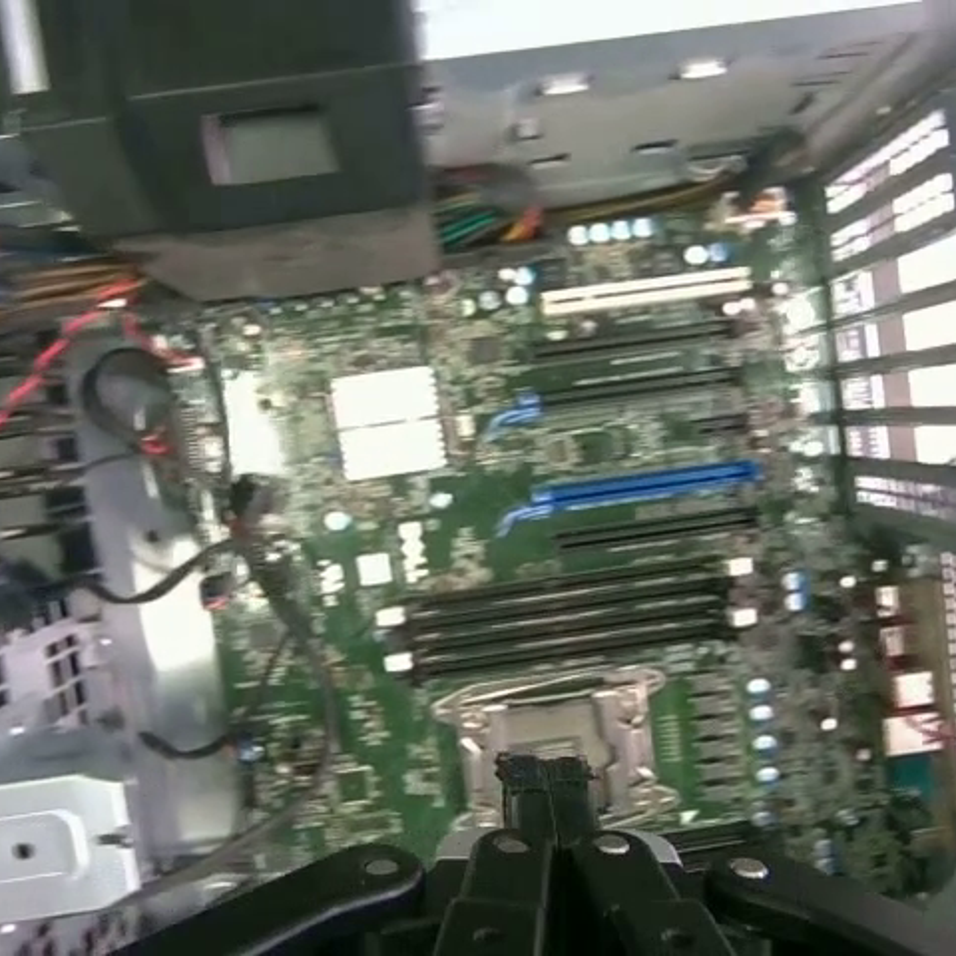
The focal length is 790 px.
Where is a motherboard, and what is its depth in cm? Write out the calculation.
Location: (562, 518)
Edges: (313, 611), (853, 541)
Size in pixels = sqrt((853 - 313)**2 + (611 - 541)**2) = 545 px
Real size ~ 24.3 cm
Depth = focal length * real size / size in pixels = 790 * 24.3 / 545 = 35.2 cm
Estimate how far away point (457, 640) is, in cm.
34.6
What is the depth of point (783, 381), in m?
0.345
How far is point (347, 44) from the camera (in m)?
0.186
